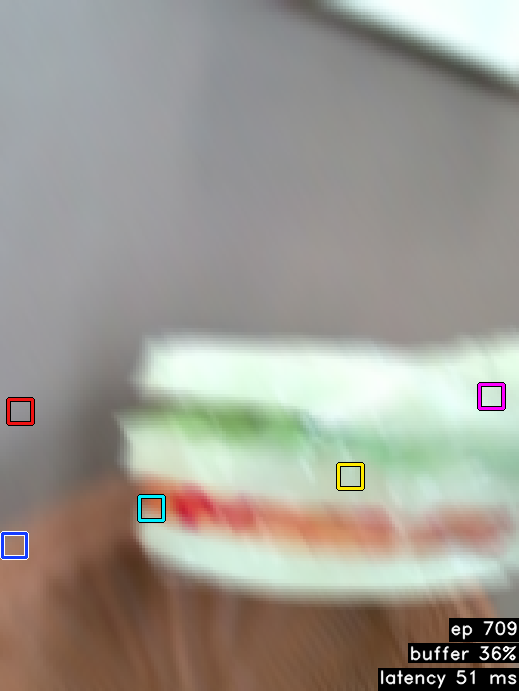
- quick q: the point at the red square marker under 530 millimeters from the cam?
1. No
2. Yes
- 2.
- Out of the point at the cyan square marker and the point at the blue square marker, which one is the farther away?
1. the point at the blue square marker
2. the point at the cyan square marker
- 1.
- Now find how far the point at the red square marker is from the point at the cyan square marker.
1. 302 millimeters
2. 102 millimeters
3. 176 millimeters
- 3.
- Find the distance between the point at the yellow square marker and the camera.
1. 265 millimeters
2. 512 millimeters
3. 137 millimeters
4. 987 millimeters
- 3.
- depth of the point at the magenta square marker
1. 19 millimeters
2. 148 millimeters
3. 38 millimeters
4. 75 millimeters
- 2.
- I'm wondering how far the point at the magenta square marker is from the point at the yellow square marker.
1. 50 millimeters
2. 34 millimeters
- 2.
